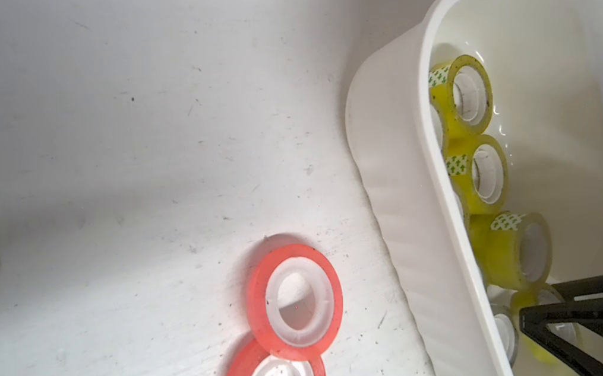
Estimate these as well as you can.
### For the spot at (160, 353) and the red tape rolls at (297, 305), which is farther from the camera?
As for the spot at (160, 353) and the red tape rolls at (297, 305), the farther away is the red tape rolls at (297, 305).

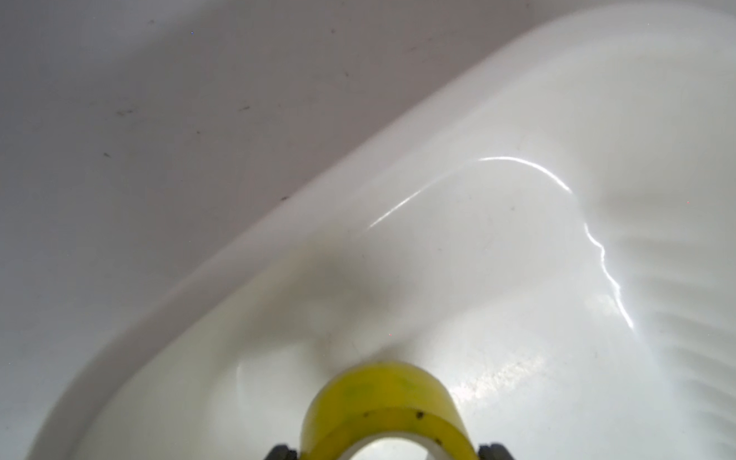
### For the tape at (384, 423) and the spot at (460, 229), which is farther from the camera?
As for the tape at (384, 423) and the spot at (460, 229), the farther away is the spot at (460, 229).

